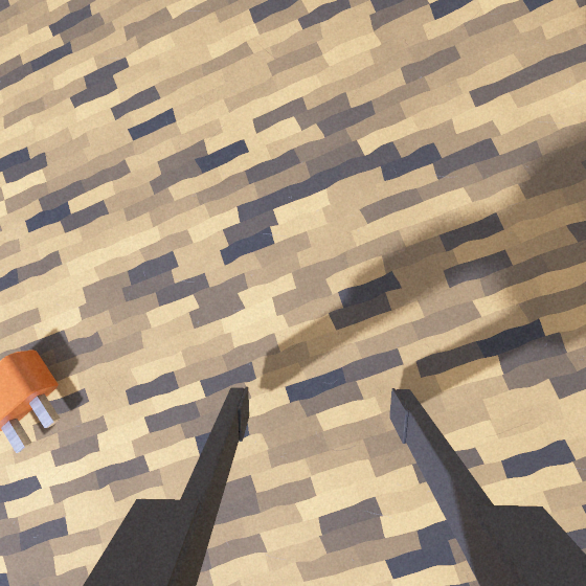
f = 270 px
Pixel 567,57: offset from the fingertips, in the hand frame? Don't use digits.
Answer: Right by thirteen centimetres, up by seventeen centimetres, forward by five centimetres.
Which direction, left or right, aligns the end effector with the plug @ 23,393?
Answer: Left.
Is pixel 508,341 left or right of the gripper, and by how much? Don't use digits.
Answer: Right by nine centimetres.
sideways move needed to align with pixel 524,12? Don't use digits.
Answer: Right by eleven centimetres.
How far to go forward till I'm level with pixel 524,12? Don't use digits.
Answer: Five centimetres.
